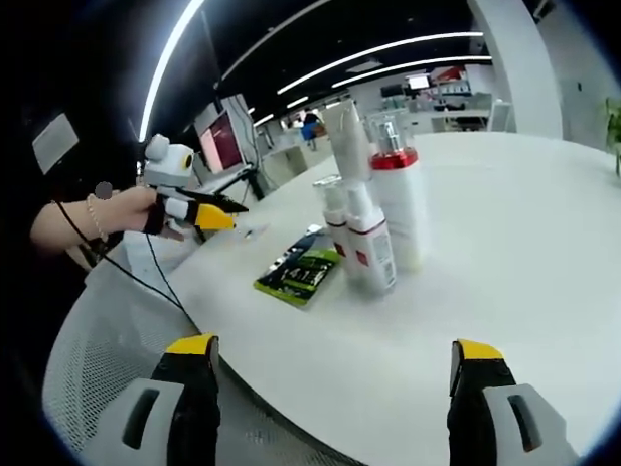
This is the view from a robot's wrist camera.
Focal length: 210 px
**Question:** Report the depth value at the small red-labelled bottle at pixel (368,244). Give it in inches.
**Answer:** Roughly 6.8 inches from the viewpoint.

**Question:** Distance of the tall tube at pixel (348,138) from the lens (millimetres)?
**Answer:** I'd say 184 millimetres.

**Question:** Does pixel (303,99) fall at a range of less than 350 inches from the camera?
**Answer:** Yes.

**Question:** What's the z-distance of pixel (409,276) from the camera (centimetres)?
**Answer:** Somewhere near 21.4 centimetres.

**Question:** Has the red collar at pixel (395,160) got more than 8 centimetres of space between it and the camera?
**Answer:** Yes.

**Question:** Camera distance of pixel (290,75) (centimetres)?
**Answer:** Approximately 437.3 centimetres.

